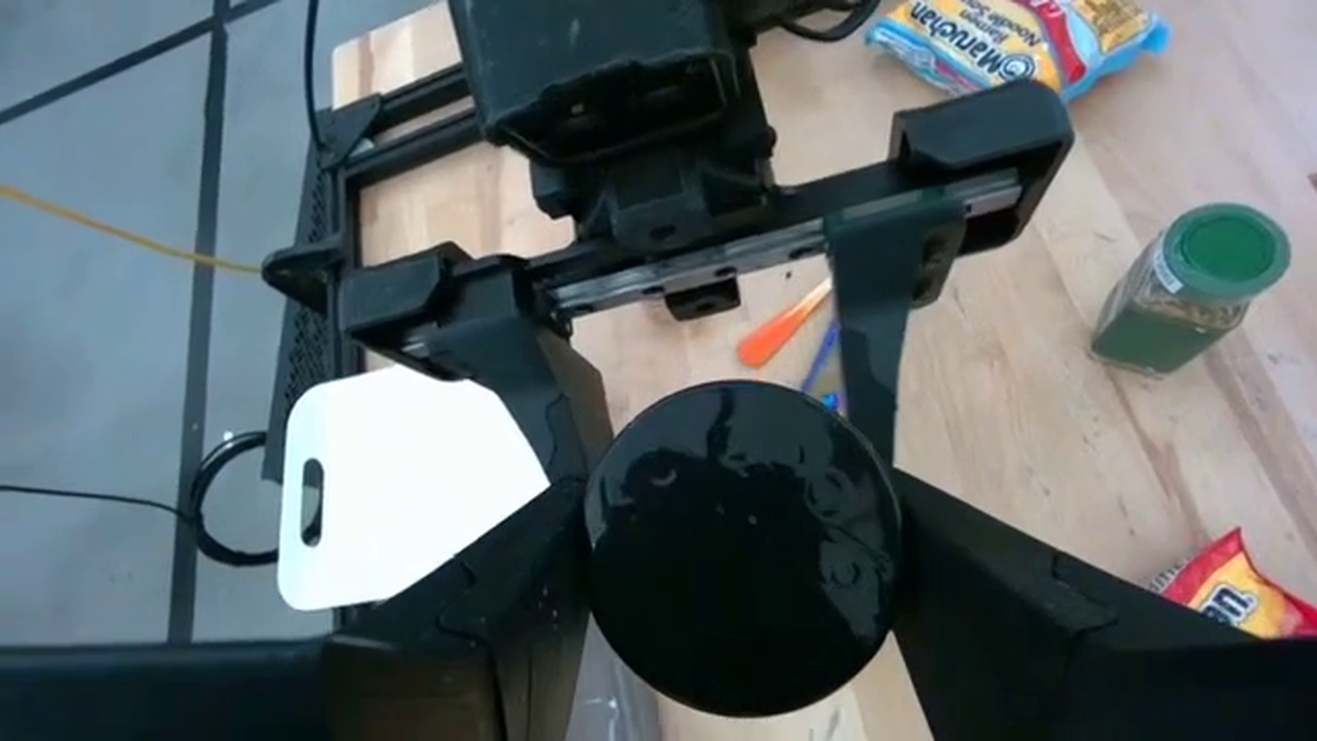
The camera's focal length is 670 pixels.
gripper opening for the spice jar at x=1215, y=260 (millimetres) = 51
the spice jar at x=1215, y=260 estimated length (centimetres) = 10.2
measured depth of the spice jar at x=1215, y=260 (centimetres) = 28.2
